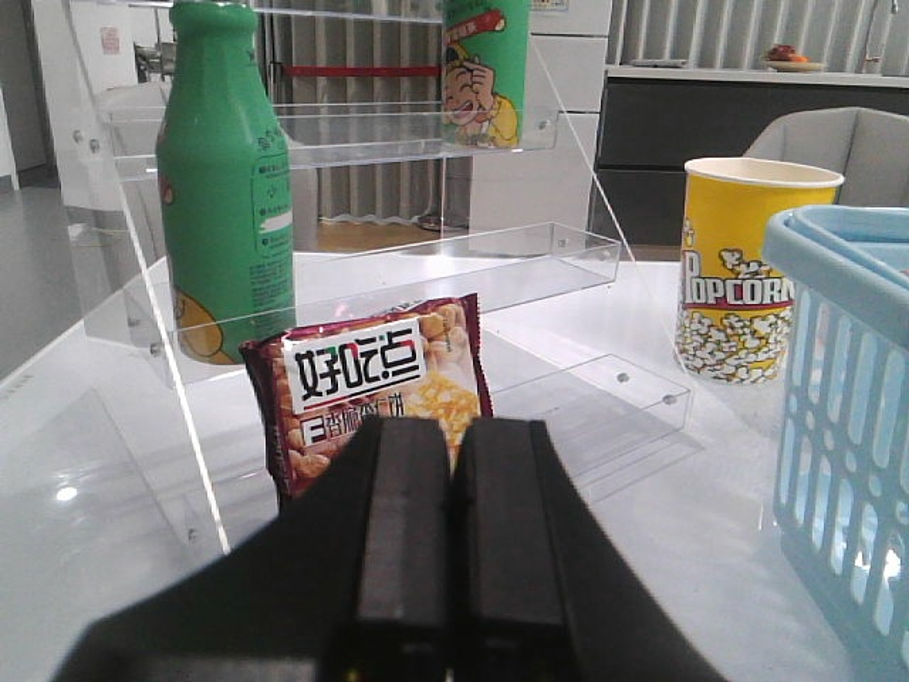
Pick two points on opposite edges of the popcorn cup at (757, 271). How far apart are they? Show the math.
Actual size ≈ 19.6 cm
Edges: (751, 383), (764, 159)
Size in pixels = √((764 − 751)² + (383 − 159)²) = 224 px
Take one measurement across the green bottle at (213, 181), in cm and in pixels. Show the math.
Actual size ≈ 6.5 cm
Edges: (158, 185), (290, 176)
Size in pixels = √((290 − 158)² + (185 − 176)²) = 132 px
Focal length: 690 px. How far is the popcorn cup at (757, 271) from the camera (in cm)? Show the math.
Distance from the camera = focal length × actual size ÷ size in pixels = 690 × 19.6 ÷ 224 = 60.4 cm
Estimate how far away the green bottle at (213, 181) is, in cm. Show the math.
Distance from the camera = focal length × actual size ÷ size in pixels = 690 × 6.5 ÷ 132 = 34.0 cm
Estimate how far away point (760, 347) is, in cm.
58.5
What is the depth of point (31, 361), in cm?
59.7
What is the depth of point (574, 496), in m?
0.09
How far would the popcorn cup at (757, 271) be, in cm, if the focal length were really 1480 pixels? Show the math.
Distance from the camera = focal length × actual size ÷ size in pixels = 1480 × 19.6 ÷ 224 = 129.5 cm
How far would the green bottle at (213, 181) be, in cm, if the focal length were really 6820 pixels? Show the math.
Distance from the camera = focal length × actual size ÷ size in pixels = 6820 × 6.5 ÷ 132 = 335.8 cm
